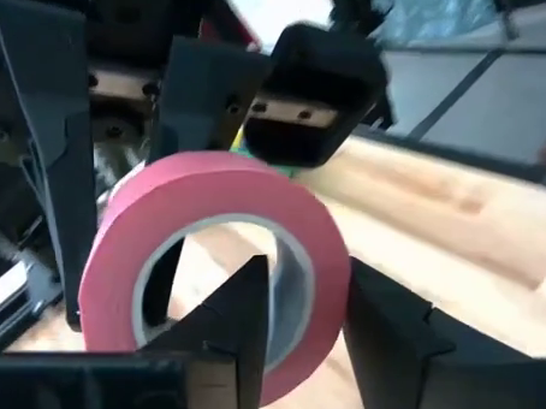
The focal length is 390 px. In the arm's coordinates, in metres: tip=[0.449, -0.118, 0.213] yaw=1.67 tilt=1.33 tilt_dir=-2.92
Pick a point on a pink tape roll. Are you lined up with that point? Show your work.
Pink tape roll: at (199, 190)
Where the gripper would land, going straight down: (306, 282)
Error right in the image ≈ -0.004 m
Error up in the image ≈ -0.012 m (as if seen from straight overhead; perspective puts the point's pixel above the landing spot)
Image right, in the arm's axes = (cos(yaw), sin(yaw)) = (cos(1.67), sin(1.67)) = (-0.099, 0.995)
Image up, in the arm's axes = (-sin(yaw), cos(yaw)) = (-0.995, -0.099)
Move = error right × image right + error up × image up = -0.004 × (-0.099, 0.995) + (-0.012) × (-0.995, -0.099) = (0.012, -0.003) m
Target = tip + move = (0.449, -0.118) + (0.012, -0.003) = (0.461, -0.121) m
Distance to move = √(0.012² + (-0.003)²) = 0.012 m
Lined up (within 0.02 m)? 0.012 < 0.02, so yes
